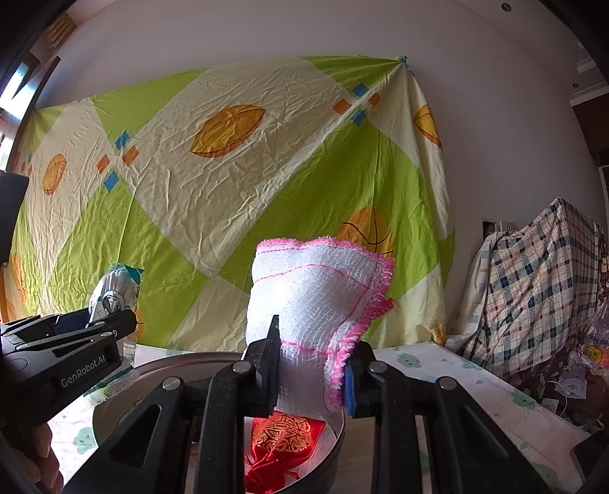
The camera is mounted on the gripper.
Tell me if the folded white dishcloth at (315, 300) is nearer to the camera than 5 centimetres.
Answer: no
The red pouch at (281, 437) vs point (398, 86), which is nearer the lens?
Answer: the red pouch at (281, 437)
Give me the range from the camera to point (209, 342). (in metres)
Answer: 0.449 metres
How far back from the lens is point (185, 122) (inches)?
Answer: 15.0 inches
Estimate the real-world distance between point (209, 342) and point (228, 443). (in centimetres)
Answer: 46.5 centimetres
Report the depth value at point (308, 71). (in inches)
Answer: 16.3 inches
